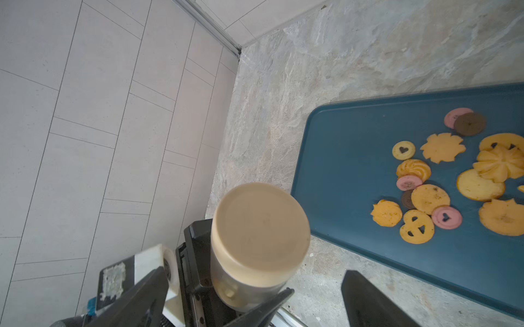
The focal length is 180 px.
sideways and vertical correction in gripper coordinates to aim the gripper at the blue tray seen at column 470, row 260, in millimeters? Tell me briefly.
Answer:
It's 295mm right and 123mm down in the gripper's frame.
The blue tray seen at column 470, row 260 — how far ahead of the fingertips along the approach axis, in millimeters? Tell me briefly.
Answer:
Roughly 115mm ahead of the tips.
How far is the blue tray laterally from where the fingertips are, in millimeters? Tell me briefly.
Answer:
Just about 295mm right.
